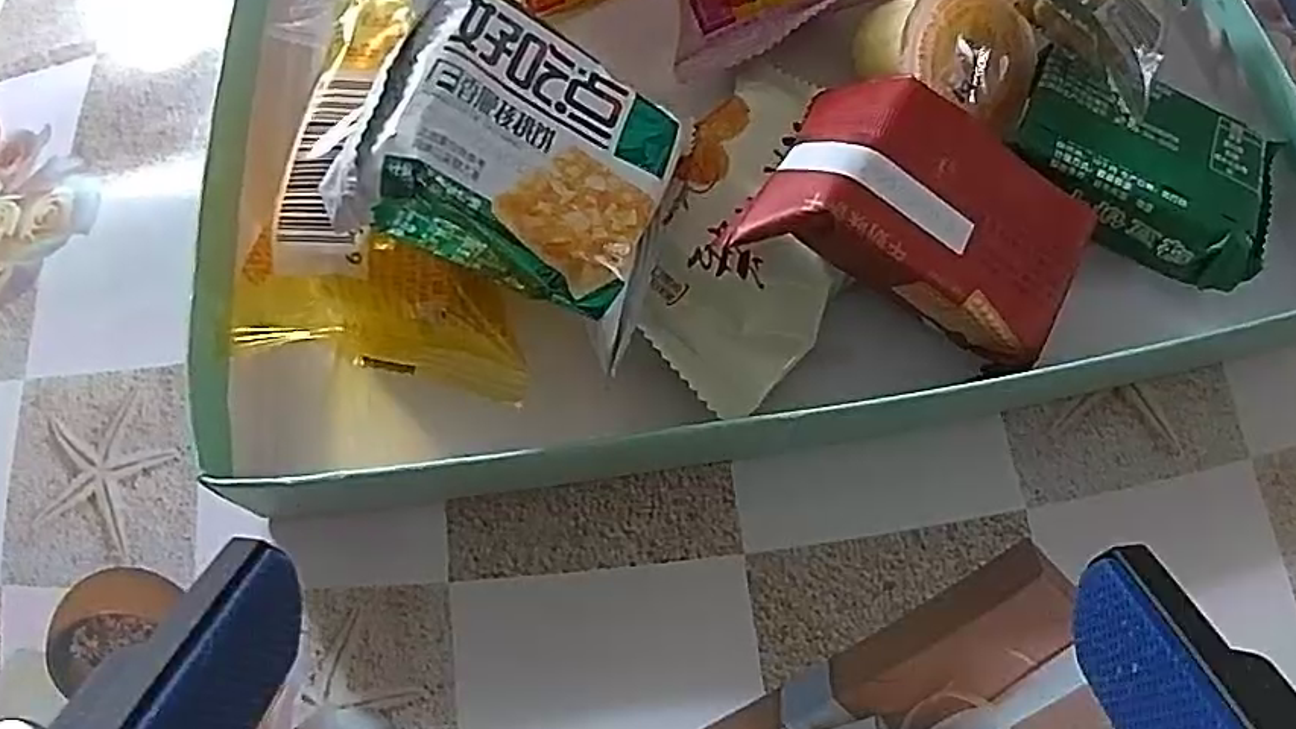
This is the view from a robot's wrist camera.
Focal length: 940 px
Q: Do you know how wide the red box near (894, 179) is?
A: 0.043 metres
Q: What depth would a depth sensor at the camera report for the green pack near (1181, 179)?
A: 0.210 metres
